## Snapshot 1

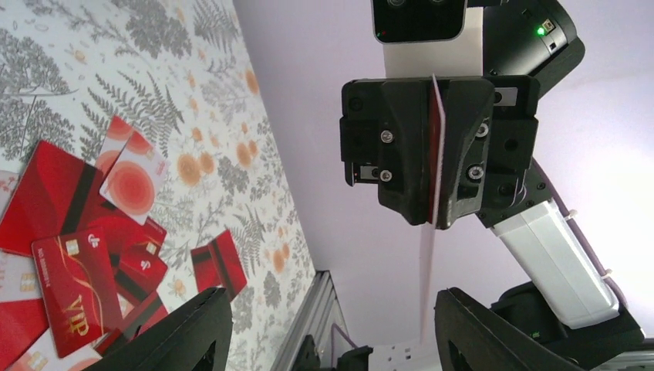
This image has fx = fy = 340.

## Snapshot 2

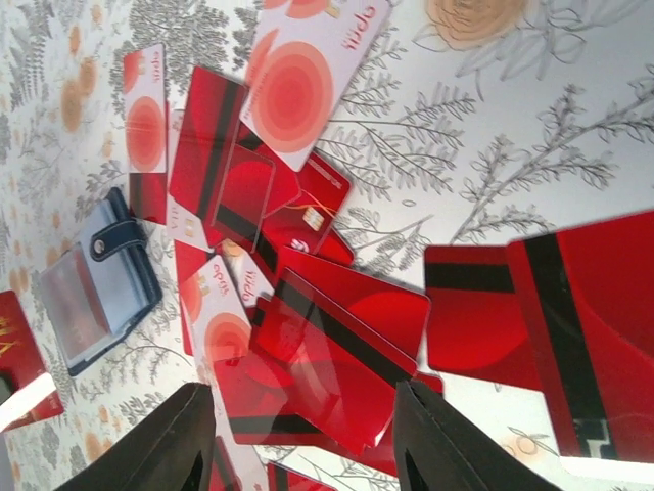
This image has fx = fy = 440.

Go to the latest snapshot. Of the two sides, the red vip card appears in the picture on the right.
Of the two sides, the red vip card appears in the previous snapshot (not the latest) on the left.
